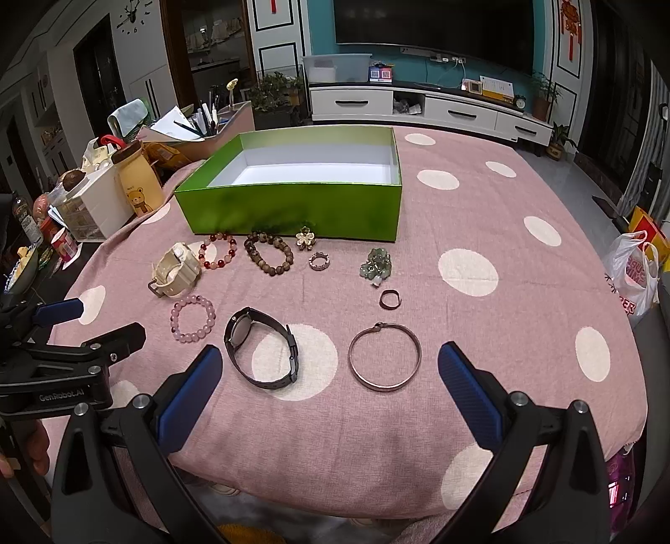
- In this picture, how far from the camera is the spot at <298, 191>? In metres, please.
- 0.26 m
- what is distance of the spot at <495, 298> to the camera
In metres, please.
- 0.23 m
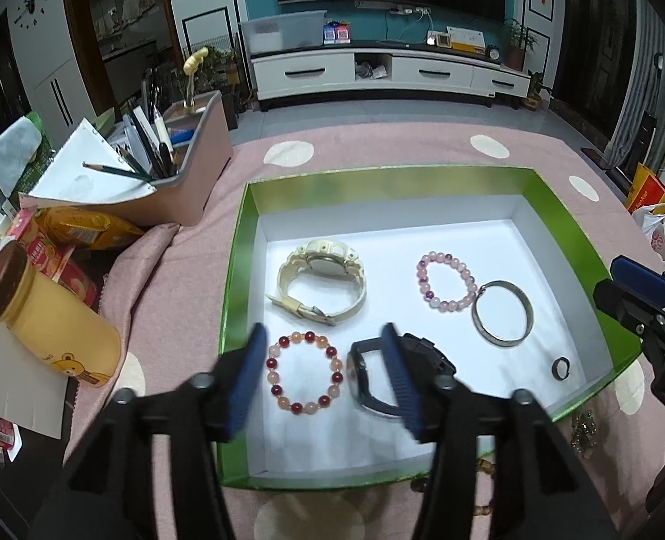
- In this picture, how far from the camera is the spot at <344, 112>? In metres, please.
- 1.44 m
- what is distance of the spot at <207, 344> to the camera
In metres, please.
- 0.20 m
